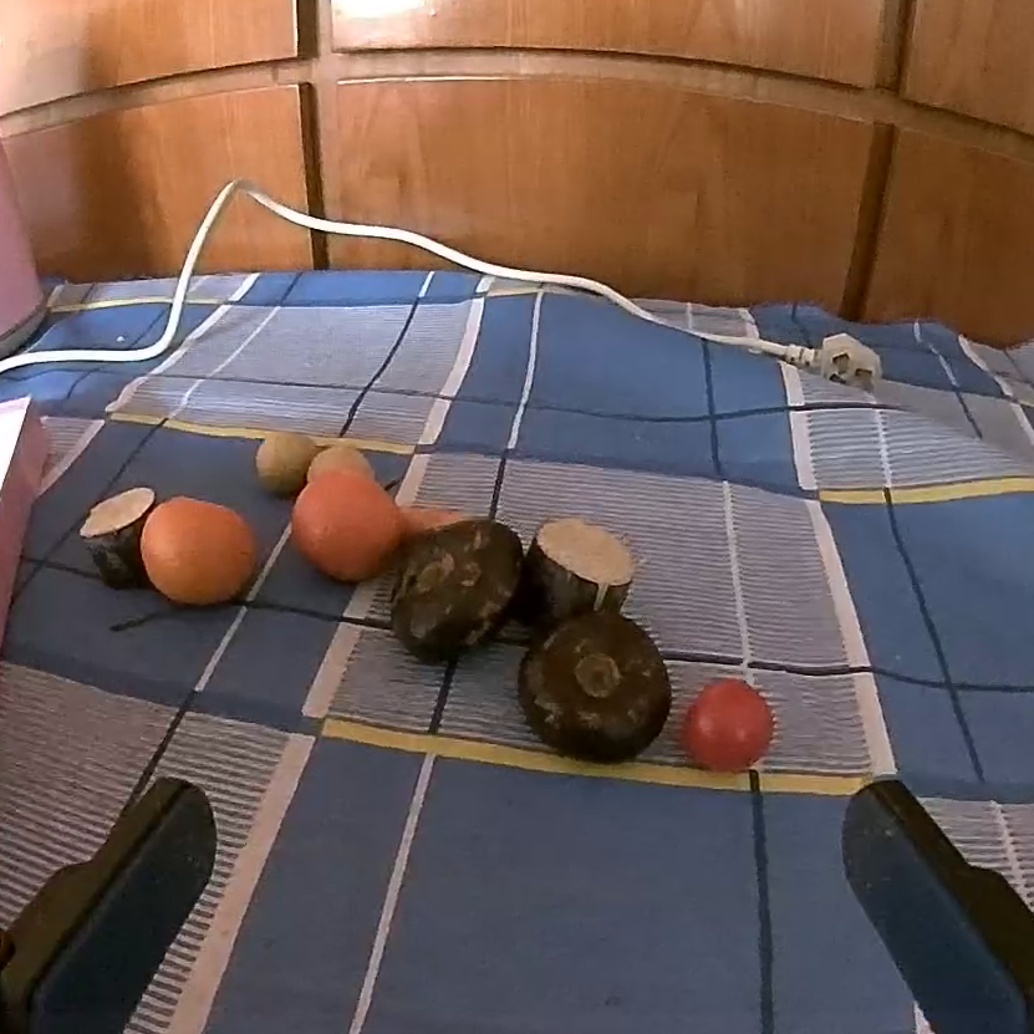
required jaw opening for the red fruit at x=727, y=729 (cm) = 2.5
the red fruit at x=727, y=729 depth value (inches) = 7.6
